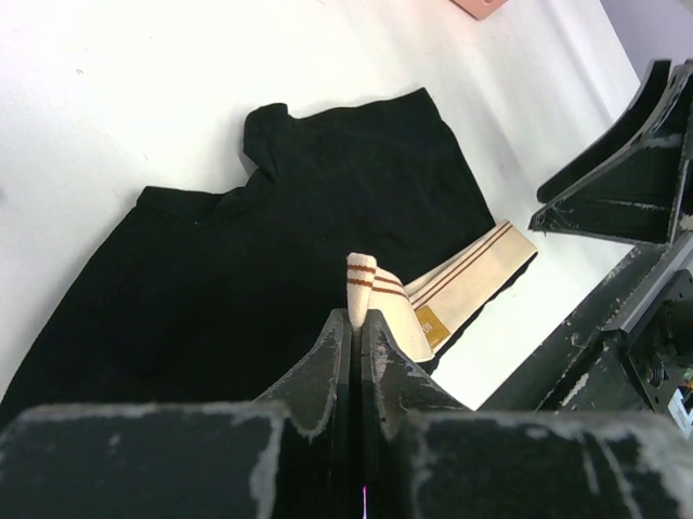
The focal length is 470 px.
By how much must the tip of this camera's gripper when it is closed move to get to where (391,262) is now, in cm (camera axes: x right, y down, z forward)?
(2.4, -1.7, 13.6)

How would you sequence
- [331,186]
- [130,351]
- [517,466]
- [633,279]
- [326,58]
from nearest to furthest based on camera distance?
1. [517,466]
2. [130,351]
3. [331,186]
4. [326,58]
5. [633,279]

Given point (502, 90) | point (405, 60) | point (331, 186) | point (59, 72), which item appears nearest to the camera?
point (59, 72)

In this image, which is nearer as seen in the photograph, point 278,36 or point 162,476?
point 162,476

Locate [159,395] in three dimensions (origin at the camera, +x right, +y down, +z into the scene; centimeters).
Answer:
(-8.0, 5.8, 20.3)

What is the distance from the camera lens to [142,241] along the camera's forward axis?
0.706 feet

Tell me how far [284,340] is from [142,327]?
6.7cm

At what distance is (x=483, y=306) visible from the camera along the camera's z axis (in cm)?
32.7

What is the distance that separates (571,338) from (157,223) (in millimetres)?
344

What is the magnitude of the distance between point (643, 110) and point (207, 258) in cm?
29.3

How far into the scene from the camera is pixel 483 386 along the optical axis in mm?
311

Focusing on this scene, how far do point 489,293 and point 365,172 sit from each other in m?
0.119

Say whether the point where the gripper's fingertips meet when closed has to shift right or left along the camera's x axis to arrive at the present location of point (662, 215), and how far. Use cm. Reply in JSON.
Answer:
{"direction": "right", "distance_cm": 18.4}

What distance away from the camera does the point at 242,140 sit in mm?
264

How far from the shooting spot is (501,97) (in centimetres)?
41.8

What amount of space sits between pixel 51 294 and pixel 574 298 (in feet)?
1.239

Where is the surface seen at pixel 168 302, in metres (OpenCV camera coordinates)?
(-0.081, 0.019, 0.215)

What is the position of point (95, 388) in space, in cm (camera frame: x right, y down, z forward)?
(-10.2, 5.3, 19.2)

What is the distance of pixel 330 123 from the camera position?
29.6 cm

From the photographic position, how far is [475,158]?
1.226 ft

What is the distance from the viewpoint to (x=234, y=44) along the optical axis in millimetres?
280

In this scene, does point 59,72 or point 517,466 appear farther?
point 59,72

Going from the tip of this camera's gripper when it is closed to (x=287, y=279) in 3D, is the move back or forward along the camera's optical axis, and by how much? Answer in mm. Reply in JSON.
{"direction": "forward", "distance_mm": 100}

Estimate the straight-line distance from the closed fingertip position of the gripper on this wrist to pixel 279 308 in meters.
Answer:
0.100

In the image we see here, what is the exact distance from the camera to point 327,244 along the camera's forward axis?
0.268 meters

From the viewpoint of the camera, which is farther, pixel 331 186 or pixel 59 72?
pixel 331 186

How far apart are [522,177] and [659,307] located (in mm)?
210
